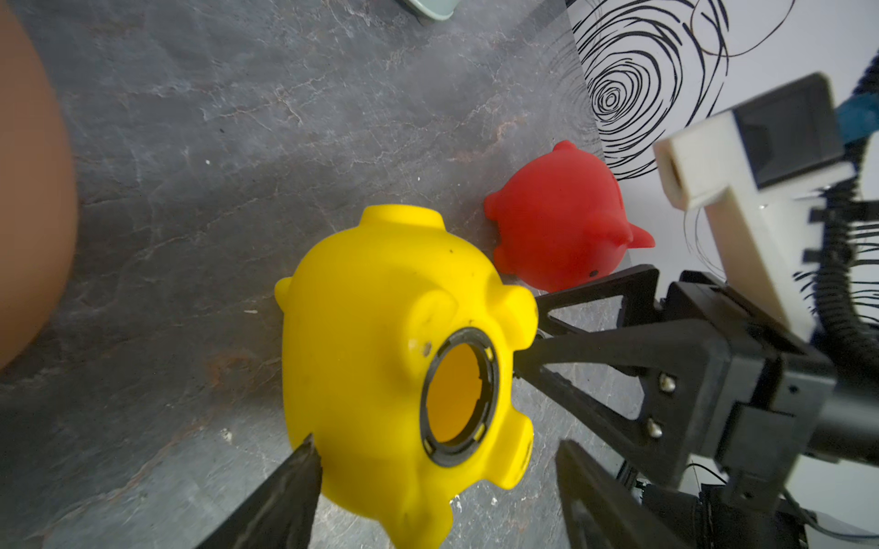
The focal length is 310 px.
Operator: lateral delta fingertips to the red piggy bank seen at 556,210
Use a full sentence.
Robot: Compared with the fingertips, the red piggy bank seen at 556,210 sits off to the side by 92 mm right.
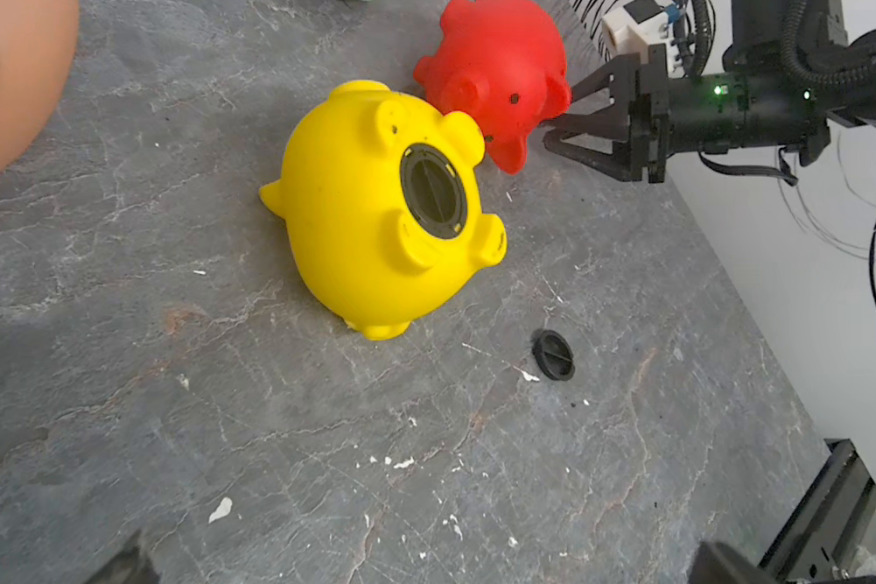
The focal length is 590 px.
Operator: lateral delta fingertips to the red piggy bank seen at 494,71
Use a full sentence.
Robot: Compared with the fingertips, the red piggy bank seen at 494,71 sits off to the side by 53 mm right.
